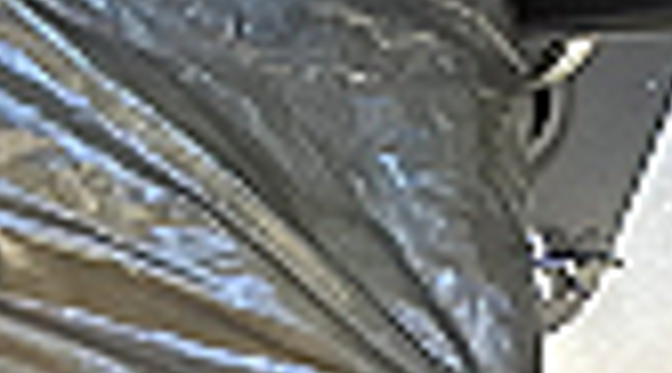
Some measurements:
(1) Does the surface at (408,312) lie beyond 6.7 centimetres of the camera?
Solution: yes
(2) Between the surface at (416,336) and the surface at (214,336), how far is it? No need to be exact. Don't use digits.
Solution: four centimetres
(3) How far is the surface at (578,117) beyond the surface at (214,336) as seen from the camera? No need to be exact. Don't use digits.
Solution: forty-one centimetres
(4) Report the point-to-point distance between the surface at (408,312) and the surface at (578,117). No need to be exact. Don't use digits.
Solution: forty-four centimetres
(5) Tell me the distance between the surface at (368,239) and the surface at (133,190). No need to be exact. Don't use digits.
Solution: four centimetres
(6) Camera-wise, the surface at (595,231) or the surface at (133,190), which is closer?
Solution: the surface at (133,190)
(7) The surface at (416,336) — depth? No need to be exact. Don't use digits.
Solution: fourteen centimetres
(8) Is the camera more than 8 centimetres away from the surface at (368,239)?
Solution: yes
